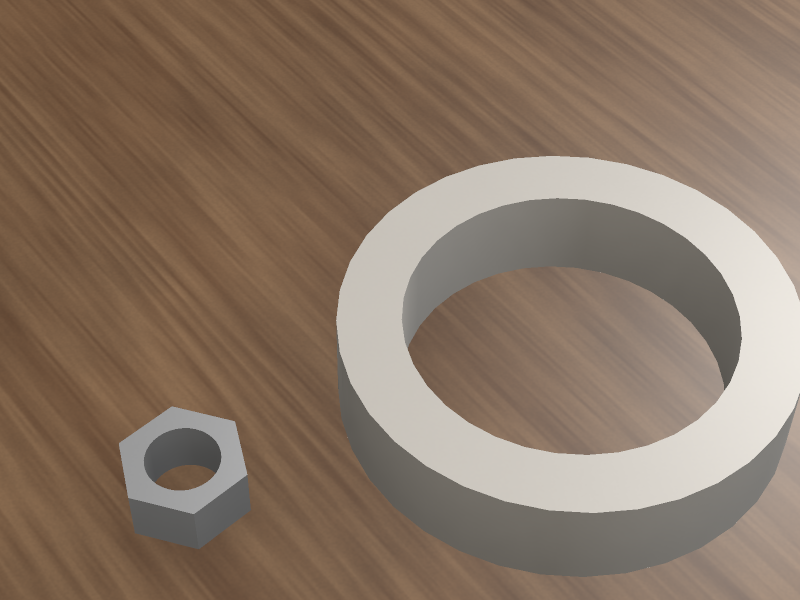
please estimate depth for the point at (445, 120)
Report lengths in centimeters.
46.0 cm
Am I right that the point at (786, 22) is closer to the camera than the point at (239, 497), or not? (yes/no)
no
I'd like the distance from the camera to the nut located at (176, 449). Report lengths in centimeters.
37.8 cm
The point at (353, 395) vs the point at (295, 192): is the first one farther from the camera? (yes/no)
no
